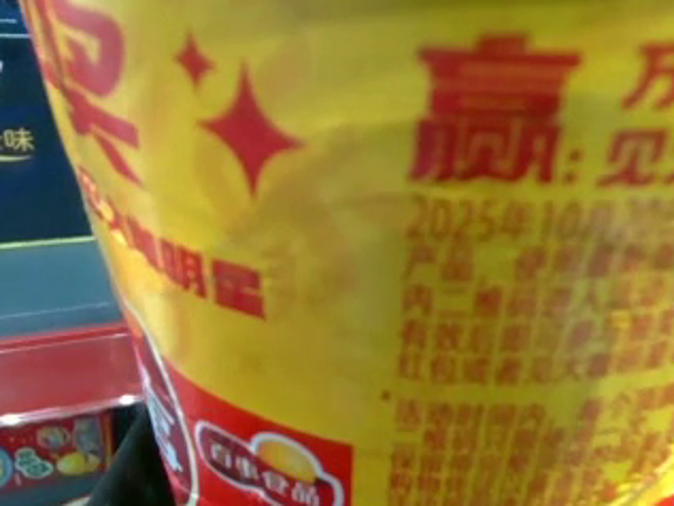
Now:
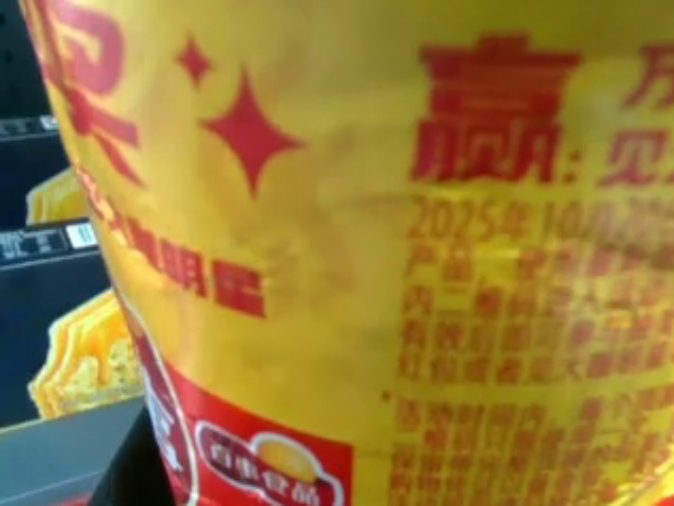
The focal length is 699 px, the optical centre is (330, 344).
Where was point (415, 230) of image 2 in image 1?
moved
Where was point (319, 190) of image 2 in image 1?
moved
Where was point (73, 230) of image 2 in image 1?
hidden
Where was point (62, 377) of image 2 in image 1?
hidden
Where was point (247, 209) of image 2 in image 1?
moved
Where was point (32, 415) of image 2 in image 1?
[85, 230]
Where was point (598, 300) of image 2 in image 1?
moved
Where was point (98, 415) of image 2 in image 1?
hidden
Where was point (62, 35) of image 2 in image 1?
on the gripper
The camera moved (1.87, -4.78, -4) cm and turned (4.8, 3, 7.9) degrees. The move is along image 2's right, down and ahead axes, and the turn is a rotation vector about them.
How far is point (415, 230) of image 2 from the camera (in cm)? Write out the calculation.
Match in image 1: it moved, so can't triangulate
Depth ≈ 4.2 cm
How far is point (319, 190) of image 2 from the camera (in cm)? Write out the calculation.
Match in image 1: it moved, so can't triangulate
Depth ≈ 4.2 cm
